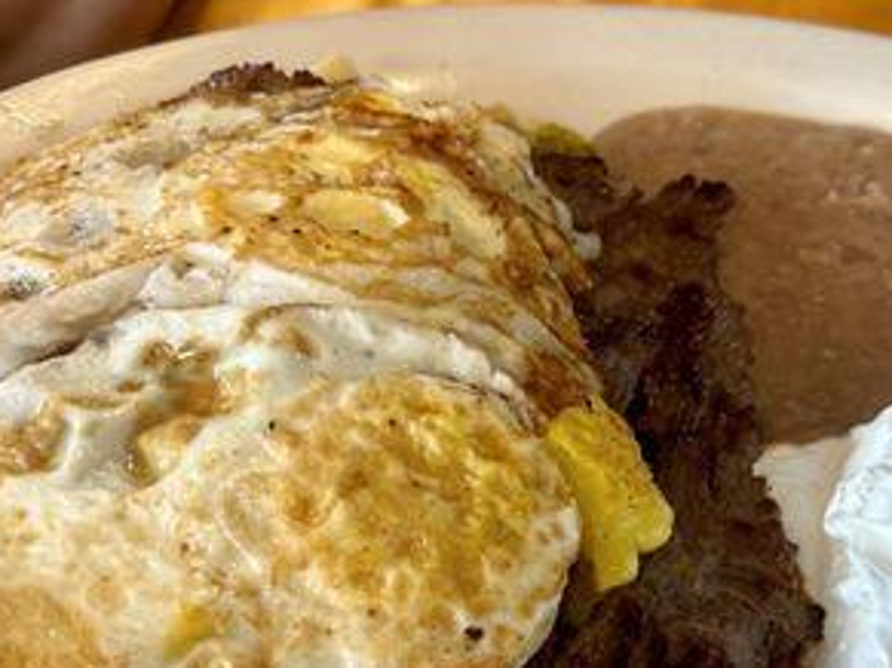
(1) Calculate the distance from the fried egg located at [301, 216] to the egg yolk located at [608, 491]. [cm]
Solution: About 7.4 centimetres
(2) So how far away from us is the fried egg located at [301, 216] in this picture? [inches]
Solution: About 17.6 inches
